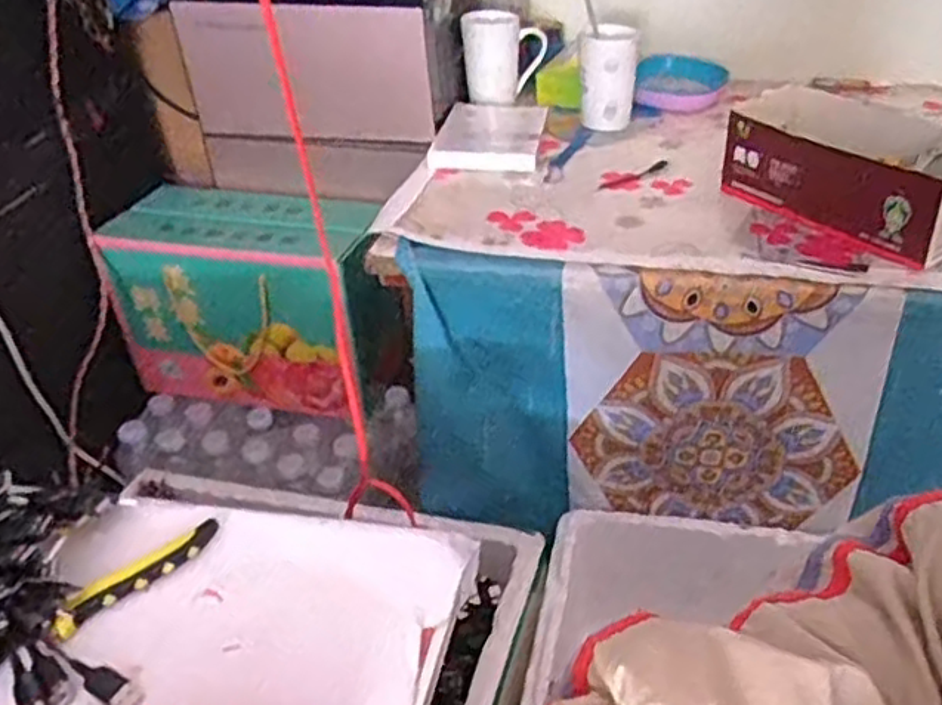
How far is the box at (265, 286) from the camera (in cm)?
110.2
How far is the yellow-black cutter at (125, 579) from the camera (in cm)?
52.4
